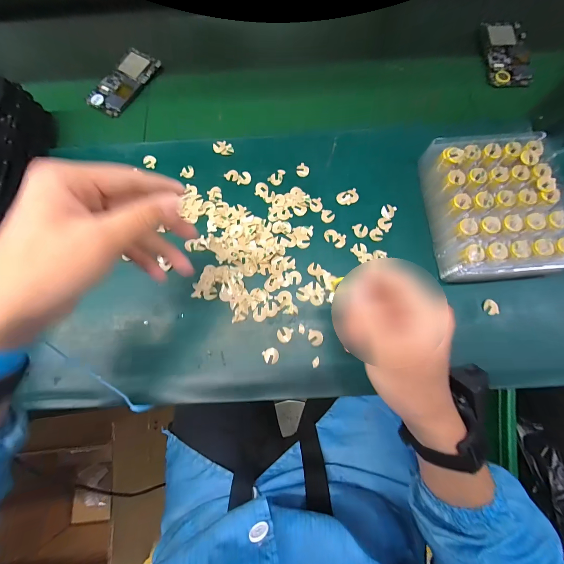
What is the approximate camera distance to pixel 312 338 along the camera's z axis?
0.332m

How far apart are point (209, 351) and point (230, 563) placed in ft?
0.620

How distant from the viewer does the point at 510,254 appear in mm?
299

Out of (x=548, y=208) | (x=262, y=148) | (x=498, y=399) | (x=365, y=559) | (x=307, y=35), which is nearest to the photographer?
(x=365, y=559)

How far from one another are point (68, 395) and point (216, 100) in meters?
0.451

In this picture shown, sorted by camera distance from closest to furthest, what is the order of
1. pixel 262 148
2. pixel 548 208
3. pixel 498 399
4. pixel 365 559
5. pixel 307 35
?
pixel 365 559 → pixel 548 208 → pixel 262 148 → pixel 498 399 → pixel 307 35

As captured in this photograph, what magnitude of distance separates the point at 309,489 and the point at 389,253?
0.331 m

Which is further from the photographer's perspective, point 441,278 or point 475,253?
point 441,278

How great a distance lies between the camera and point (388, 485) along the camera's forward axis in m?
0.391

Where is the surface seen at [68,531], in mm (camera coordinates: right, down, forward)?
(-594, 694, 773)

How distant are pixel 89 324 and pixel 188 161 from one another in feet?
0.823

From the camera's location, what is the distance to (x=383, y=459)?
1.348 feet

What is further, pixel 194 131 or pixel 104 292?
pixel 194 131

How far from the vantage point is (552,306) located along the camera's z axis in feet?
1.086

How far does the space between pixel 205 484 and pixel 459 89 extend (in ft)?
2.349

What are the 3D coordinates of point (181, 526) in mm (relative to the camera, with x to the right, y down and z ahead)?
(-140, 342, 389)

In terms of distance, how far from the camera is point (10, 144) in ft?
1.124

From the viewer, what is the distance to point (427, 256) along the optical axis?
343 mm

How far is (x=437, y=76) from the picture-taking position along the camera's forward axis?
46.0cm

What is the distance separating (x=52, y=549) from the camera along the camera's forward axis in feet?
2.424

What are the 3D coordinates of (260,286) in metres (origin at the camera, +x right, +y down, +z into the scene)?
(-0.027, 0.006, 0.350)

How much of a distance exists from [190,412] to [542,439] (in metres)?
0.565

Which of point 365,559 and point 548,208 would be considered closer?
point 365,559
